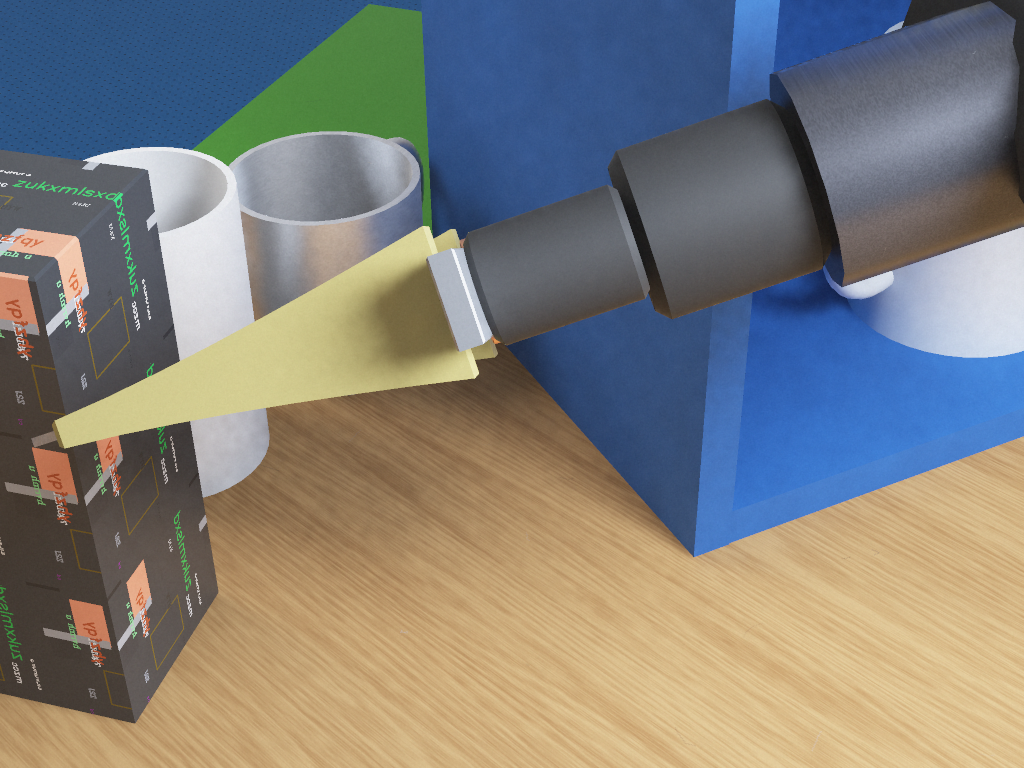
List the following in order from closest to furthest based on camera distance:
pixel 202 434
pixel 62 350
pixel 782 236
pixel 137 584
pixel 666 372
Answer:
pixel 782 236 < pixel 62 350 < pixel 137 584 < pixel 666 372 < pixel 202 434

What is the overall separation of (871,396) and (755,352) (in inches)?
2.02

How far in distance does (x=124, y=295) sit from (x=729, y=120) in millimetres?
189

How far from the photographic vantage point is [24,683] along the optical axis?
1.619 ft

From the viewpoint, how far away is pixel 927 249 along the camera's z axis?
0.341 metres

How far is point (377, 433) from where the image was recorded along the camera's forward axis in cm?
61.1

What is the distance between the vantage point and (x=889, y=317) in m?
0.628

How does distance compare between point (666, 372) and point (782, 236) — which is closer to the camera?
point (782, 236)

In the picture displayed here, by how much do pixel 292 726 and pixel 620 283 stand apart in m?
0.230

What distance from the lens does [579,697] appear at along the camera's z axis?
497mm

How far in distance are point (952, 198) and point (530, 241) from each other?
3.56 inches

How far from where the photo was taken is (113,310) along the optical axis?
1.426 ft

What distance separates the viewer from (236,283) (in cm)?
55.0

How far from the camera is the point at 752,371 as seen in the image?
61.5 cm

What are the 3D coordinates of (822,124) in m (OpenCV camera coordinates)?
(0.066, -0.055, 0.327)

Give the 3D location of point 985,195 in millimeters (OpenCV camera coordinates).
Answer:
(101, -40, 329)

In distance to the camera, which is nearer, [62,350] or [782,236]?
[782,236]

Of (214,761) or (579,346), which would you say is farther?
(579,346)

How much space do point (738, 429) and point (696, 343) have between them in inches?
1.52

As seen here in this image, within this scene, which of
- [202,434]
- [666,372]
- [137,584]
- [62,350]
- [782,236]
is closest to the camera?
[782,236]

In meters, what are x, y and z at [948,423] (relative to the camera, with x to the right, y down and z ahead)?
(0.165, 0.015, 0.586)

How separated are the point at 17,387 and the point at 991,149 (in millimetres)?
256

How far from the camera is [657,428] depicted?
1.796 feet
